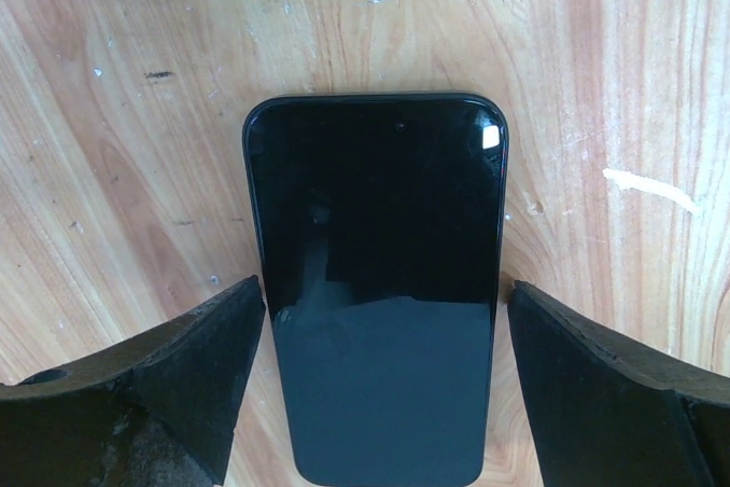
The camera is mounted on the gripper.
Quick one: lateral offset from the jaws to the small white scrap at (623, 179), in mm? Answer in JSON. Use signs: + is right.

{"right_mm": 70}

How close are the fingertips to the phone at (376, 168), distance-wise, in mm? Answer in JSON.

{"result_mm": 41}

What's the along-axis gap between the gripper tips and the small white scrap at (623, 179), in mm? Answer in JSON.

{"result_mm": 17}

